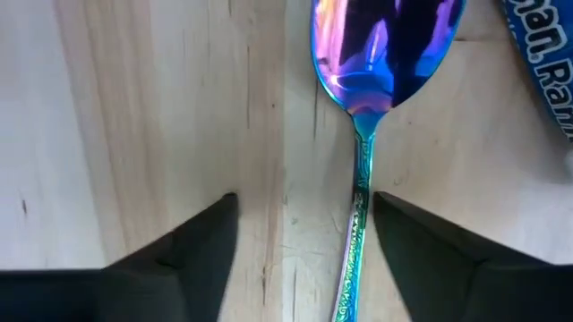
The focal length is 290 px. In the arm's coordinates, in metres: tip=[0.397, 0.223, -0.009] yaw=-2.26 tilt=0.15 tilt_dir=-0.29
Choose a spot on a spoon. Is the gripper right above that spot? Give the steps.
Spoon: at (380, 39)
Where the gripper would land: (313, 209)
Gap right in the image ≈ 0.018 m
Gap up in the image ≈ 0.058 m
Image right, in the arm's axes = (cos(yaw), sin(yaw)) = (cos(-2.26), sin(-2.26)) = (-0.636, -0.772)
Image up, in the arm's axes = (-sin(yaw), cos(yaw)) = (0.772, -0.636)
Move = gap right × image right + gap up × image up = 0.018 × (-0.636, -0.772) + 0.058 × (0.772, -0.636) = (0.033, -0.051) m
Goal = tip + move = (0.397, 0.223) + (0.033, -0.051) = (0.430, 0.172) m
Length of the move = √(0.033² + (-0.051)²) = 0.061 m
Lined up (within 0.02 m)? 0.061 ≥ 0.02, so no
